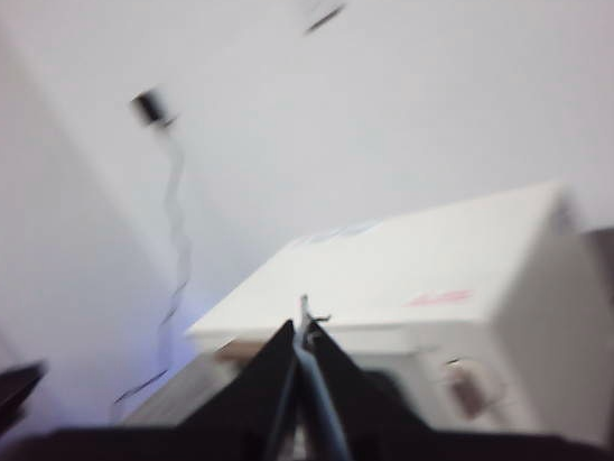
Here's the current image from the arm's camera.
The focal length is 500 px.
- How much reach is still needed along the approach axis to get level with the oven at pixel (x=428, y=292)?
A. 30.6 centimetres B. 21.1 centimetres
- B
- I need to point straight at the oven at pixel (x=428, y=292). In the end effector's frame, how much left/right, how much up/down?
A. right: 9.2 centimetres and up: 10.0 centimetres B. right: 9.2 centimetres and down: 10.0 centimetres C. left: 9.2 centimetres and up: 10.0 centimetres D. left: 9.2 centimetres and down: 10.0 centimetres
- B
